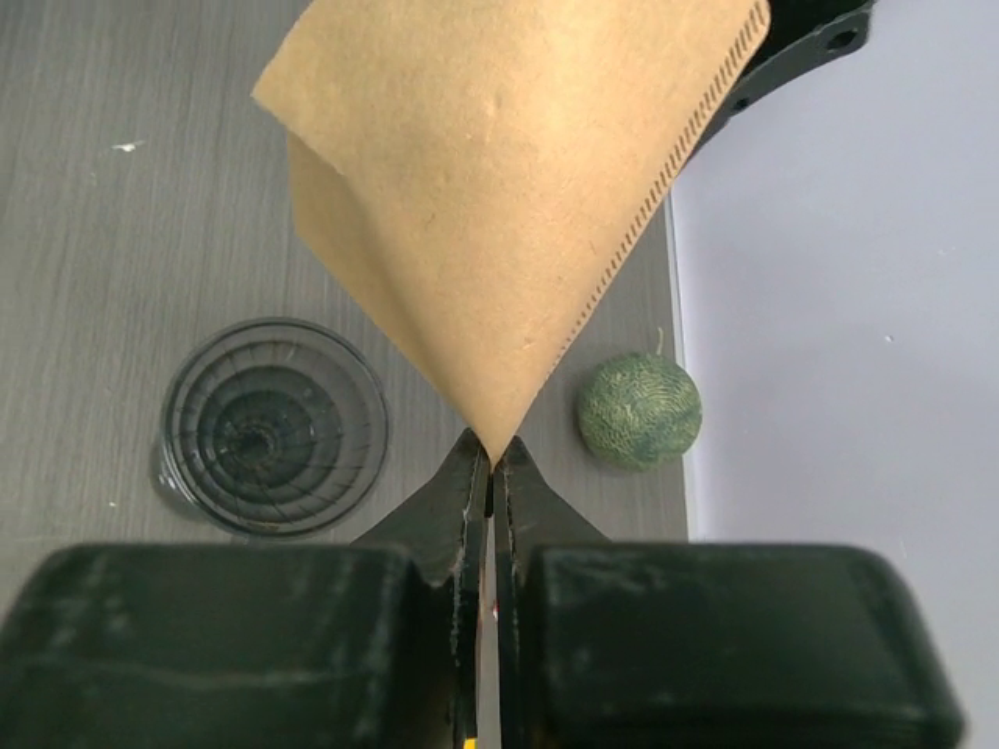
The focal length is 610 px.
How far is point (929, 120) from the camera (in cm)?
58.0
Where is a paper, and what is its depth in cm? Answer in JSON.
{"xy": [487, 149], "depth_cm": 10.9}
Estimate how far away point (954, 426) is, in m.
0.528
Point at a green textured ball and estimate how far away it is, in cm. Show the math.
Pixel: (640, 401)
Edge pixels: (578, 411), (701, 411)
Span in pixels = 701 − 578 = 123 px
True span ≈ 11.6 cm
Depth = focal length × true span / span in pixels = 610 × 11.6 / 123 = 57.5 cm
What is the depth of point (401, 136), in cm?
11.3
